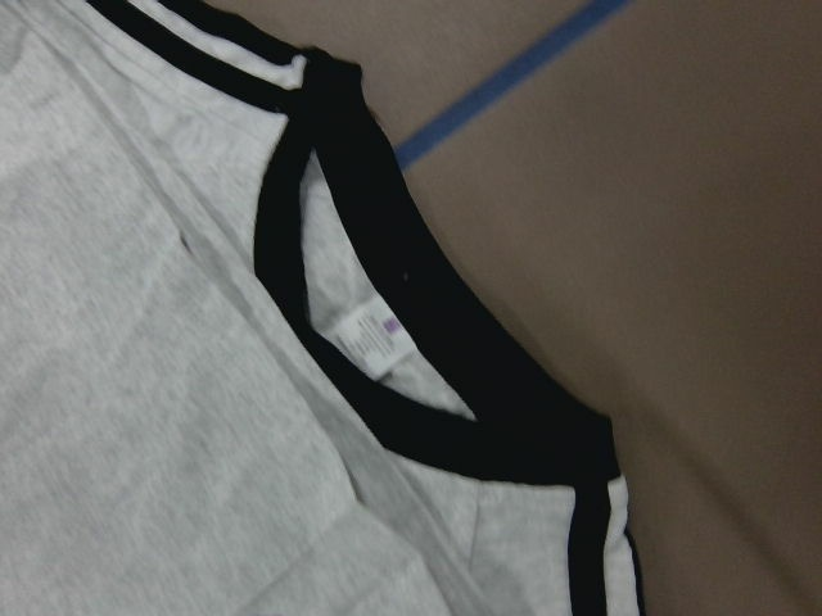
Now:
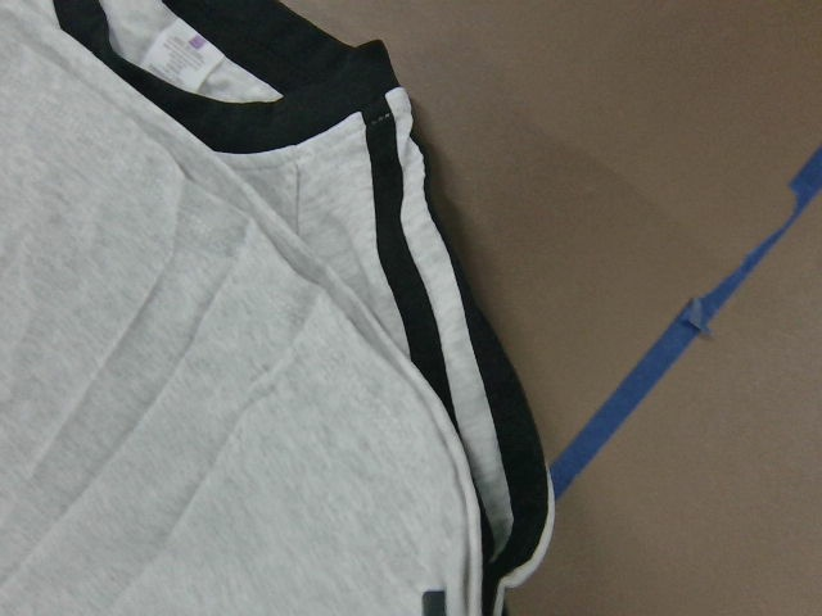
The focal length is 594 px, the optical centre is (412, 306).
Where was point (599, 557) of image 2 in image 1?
out of view
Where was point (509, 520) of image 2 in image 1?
out of view
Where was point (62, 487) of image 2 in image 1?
out of view
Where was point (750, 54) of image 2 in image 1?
out of view
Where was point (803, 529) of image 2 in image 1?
out of view
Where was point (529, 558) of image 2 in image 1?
out of view
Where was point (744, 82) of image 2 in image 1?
out of view
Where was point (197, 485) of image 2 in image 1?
out of view
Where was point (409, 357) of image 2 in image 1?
out of view
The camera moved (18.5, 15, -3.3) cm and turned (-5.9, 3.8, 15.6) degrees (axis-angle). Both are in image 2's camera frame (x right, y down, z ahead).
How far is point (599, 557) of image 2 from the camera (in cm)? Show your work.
Same point in image 1: out of view, so can't triangulate
Depth ≈ 22.6 cm
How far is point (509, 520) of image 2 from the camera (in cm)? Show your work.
Same point in image 1: out of view, so can't triangulate
Depth ≈ 20.7 cm
